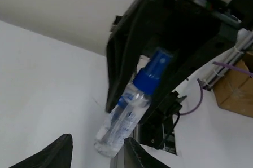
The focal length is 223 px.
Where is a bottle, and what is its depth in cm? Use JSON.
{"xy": [125, 114], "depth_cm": 22.1}
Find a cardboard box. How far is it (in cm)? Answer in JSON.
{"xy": [249, 94], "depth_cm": 77.0}
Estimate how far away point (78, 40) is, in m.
0.838
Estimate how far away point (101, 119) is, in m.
0.621
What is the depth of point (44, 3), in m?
0.746
